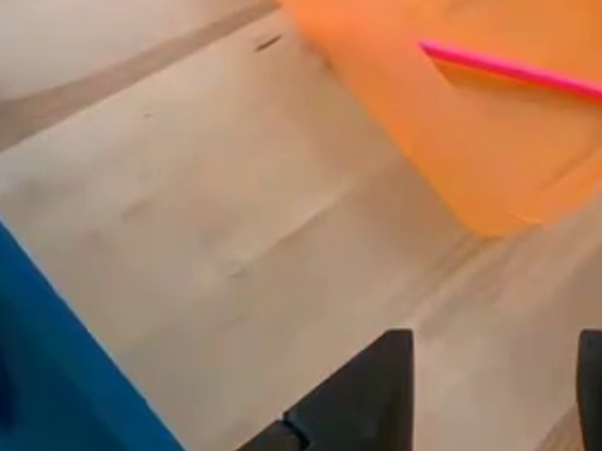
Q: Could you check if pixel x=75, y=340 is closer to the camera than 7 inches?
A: nope
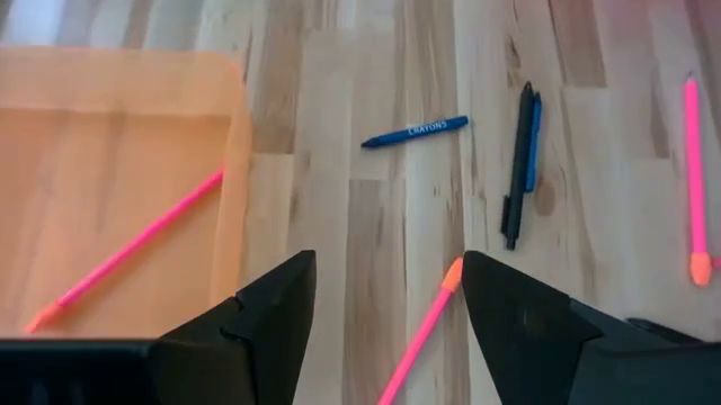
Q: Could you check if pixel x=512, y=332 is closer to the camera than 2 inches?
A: nope
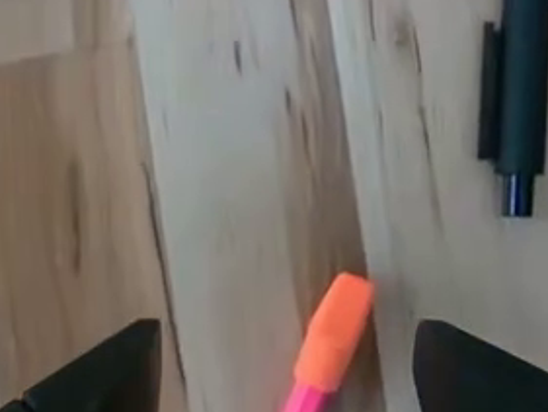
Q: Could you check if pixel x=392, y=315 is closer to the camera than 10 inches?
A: yep
